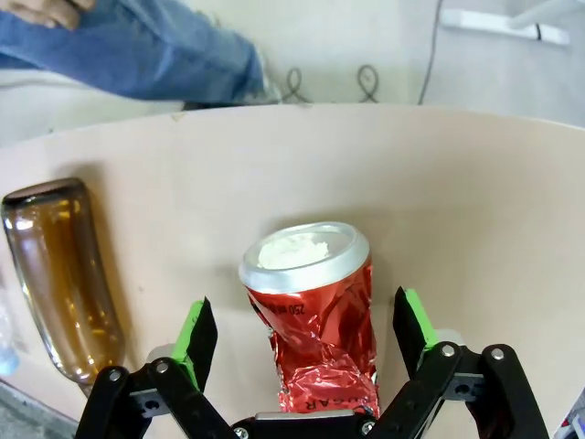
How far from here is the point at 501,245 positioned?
125mm

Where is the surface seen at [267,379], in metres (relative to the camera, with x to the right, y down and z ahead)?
(-0.017, 0.087, 0.175)

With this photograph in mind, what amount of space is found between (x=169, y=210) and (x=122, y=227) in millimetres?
34

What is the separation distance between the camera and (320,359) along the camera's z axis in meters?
0.118

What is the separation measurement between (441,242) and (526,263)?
4.4 centimetres

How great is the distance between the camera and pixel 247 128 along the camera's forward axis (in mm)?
134

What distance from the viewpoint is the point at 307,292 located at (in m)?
0.109

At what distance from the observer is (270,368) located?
17.2 centimetres

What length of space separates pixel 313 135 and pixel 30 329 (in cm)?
25.8

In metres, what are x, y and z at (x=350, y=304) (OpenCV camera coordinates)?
(0.019, 0.028, 0.114)

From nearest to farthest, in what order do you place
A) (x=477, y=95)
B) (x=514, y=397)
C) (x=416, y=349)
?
(x=514, y=397)
(x=416, y=349)
(x=477, y=95)

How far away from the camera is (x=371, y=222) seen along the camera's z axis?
0.450ft

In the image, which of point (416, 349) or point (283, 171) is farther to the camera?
point (283, 171)

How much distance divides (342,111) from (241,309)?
0.347 feet

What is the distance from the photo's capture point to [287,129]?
0.131 metres

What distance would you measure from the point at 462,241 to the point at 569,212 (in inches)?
2.23

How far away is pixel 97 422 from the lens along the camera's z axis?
66mm

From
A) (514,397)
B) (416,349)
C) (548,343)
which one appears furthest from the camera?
(548,343)

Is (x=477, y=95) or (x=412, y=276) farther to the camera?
(x=477, y=95)

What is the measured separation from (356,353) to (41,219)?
0.159 metres

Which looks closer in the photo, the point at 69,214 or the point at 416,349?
the point at 416,349

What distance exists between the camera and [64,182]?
0.145 metres

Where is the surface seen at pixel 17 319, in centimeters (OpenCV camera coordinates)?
(-22.8, 7.7, 19.5)
